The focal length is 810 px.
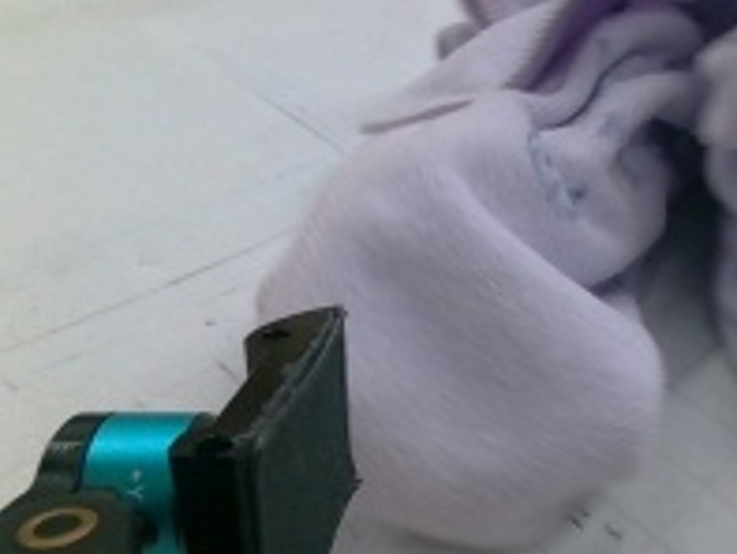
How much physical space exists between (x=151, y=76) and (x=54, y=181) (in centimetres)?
7.2

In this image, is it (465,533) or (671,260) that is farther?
(671,260)

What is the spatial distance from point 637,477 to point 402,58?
0.213m

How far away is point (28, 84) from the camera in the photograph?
294mm

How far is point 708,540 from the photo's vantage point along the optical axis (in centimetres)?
15.5

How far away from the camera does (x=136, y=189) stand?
0.812ft

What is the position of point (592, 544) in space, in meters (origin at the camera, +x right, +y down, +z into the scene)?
(0.045, 0.053, 0.154)

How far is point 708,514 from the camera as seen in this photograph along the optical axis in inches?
6.30

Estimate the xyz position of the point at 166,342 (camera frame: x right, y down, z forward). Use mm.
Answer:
(-46, 16, 197)

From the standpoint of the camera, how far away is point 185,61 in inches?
12.43

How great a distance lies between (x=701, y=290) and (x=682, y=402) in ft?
0.156

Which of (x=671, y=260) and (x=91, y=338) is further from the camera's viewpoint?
(x=671, y=260)

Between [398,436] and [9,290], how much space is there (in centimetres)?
12.4

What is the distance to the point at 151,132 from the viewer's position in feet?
0.897

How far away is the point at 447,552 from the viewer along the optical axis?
6.02 inches

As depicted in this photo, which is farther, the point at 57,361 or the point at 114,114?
the point at 114,114

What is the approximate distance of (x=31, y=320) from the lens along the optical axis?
20.2cm

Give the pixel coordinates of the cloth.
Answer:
[521, 368]
